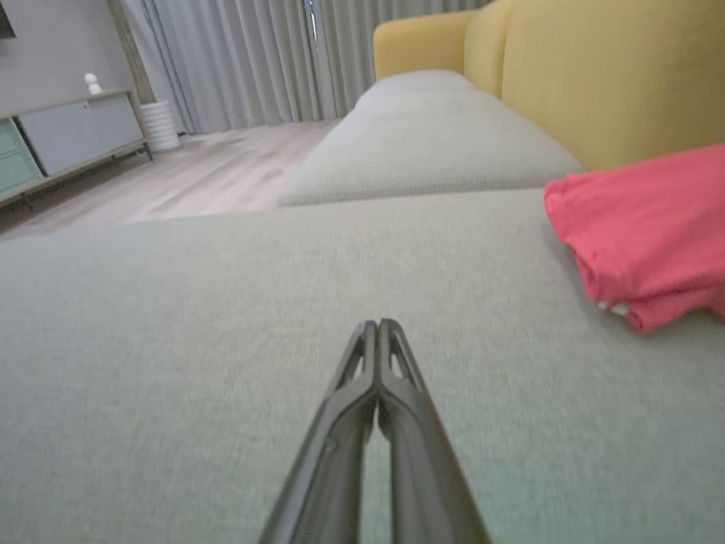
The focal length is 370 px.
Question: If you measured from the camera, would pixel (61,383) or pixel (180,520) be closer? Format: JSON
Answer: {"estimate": "pixel (180,520)"}

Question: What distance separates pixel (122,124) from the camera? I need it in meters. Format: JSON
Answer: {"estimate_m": 2.643}

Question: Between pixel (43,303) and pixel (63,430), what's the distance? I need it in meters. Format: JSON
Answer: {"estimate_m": 0.171}

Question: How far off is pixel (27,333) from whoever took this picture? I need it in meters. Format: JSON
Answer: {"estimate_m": 0.280}

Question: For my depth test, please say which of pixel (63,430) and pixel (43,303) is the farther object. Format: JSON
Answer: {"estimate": "pixel (43,303)"}

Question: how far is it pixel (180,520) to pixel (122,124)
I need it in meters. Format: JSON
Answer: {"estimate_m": 3.146}

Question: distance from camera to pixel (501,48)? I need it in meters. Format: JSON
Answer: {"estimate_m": 1.455}

